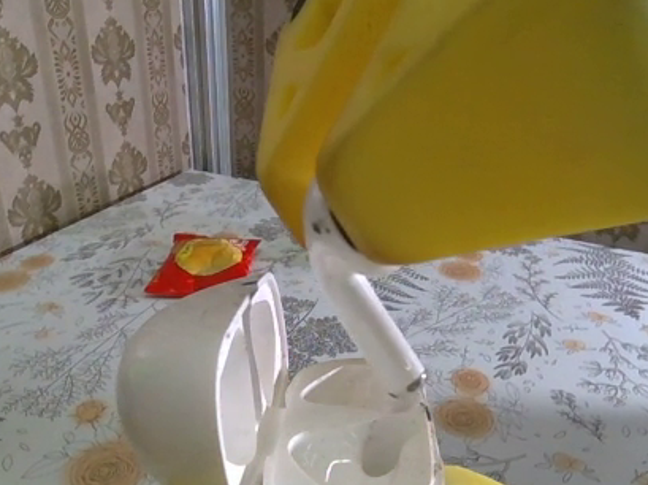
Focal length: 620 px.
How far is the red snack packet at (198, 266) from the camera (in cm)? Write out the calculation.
Real span ≈ 7.8 cm
Edge pixels: (163, 263), (250, 272)
Span in pixels = √((250 − 163)² + (272 − 263)²) = 87 px
Distance = focal length × real span / span in pixels = 620 × 7.8 / 87 = 55.6 cm
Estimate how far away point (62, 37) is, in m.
0.609
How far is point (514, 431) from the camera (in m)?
0.394
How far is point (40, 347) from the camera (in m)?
0.450
